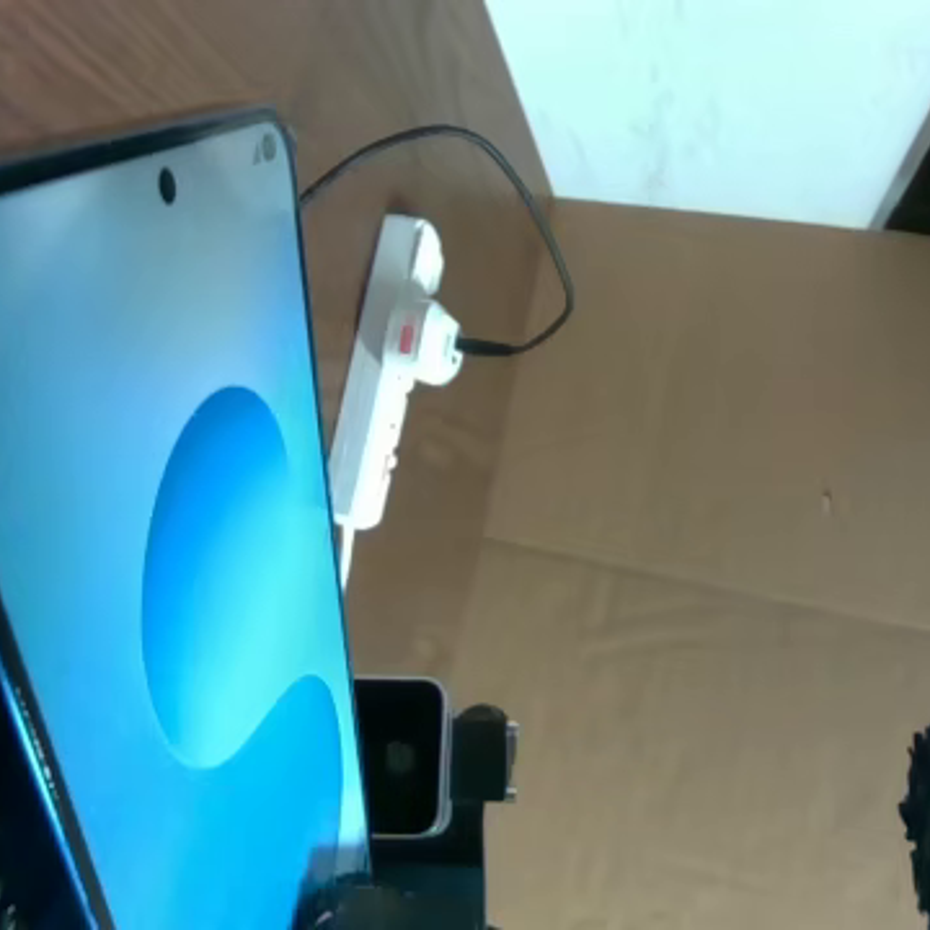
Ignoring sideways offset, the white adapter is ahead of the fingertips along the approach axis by 432 mm.
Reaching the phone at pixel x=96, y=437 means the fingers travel 35 mm to the left, 44 mm up and 8 mm back.
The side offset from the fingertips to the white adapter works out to 78 mm to the left.
